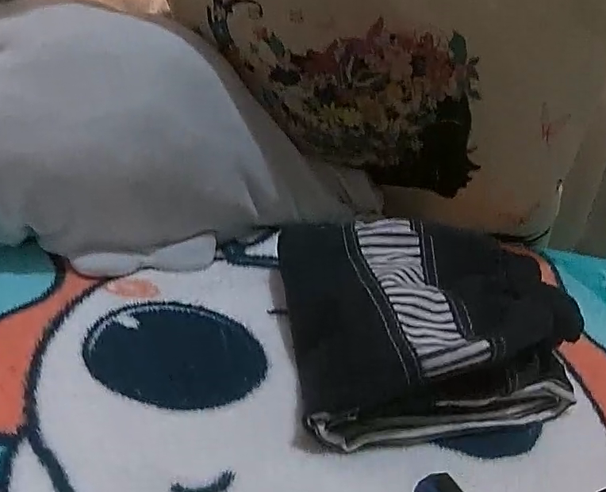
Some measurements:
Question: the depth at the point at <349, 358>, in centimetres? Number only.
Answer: 20.9

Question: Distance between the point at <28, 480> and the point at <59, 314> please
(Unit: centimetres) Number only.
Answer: 12.7

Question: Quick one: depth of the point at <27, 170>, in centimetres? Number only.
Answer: 27.6

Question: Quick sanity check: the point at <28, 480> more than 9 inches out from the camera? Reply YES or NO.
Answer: NO

